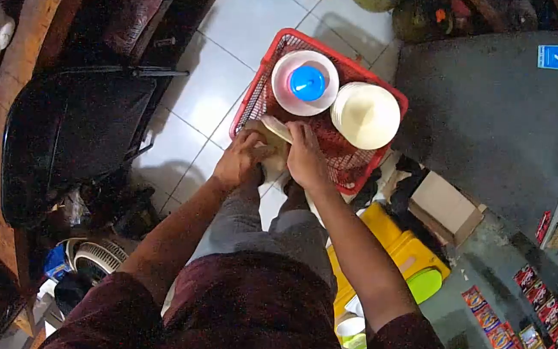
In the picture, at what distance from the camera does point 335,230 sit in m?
0.42

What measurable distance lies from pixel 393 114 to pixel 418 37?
792 millimetres

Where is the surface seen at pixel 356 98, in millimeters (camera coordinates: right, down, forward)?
(177, -170, 563)

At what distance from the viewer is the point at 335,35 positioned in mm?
1152

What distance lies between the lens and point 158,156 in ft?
4.35

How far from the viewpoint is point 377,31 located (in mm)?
1113

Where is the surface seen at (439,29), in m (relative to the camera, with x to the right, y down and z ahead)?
(0.760, -0.662, 0.925)

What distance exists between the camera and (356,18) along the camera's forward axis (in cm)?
109.9

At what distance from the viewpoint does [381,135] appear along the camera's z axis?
580 millimetres

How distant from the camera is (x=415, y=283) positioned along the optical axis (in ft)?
3.59

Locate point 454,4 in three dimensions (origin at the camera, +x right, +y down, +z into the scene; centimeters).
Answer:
(80.6, -75.3, 80.8)

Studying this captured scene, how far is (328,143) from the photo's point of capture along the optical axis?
785 millimetres

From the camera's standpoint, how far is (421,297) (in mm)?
1127

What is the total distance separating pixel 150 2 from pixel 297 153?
25.18 inches
